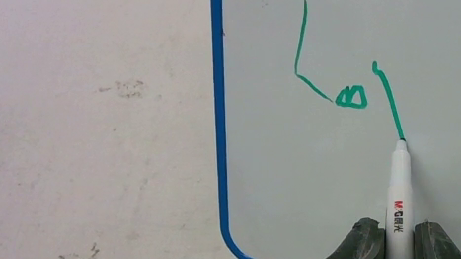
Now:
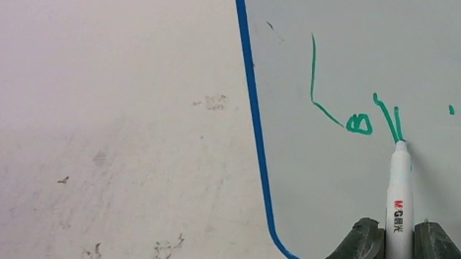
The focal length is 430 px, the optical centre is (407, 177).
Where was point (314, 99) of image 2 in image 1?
[298, 71]
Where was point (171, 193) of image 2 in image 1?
[76, 195]
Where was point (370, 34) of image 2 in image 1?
out of view
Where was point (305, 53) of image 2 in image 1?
[292, 18]
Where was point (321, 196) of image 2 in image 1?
[296, 184]
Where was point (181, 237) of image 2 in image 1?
[94, 248]
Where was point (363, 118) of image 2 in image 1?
[357, 90]
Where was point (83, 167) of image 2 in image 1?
out of view
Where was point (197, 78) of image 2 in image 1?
[104, 62]
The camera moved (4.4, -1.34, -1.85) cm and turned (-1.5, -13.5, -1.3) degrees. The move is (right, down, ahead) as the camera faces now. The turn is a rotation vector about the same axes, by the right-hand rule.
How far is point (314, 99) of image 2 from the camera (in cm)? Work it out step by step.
Match in image 1: (298, 71)
Lens distortion: small
With the camera's turn undone = (298, 71) rotated by (1.5, 13.5, 1.3) degrees = (404, 61)
Disparity in x = 404 - 314 = 90 px
Pixels from centre = 404 - 407 = -3 px
Depth = (focal length * move right - pixels from centre * move ahead) / disparity = (430 * 4.4 - (-3) * (-1.85)) / 90 = (1892 - 5.55) / 90 = 1886.45 / 90 = 21.0 cm
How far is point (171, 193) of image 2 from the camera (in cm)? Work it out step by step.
Match in image 1: (76, 195)
Lens distortion: too large to triangulate
Depth by eye ~ 36.2 cm
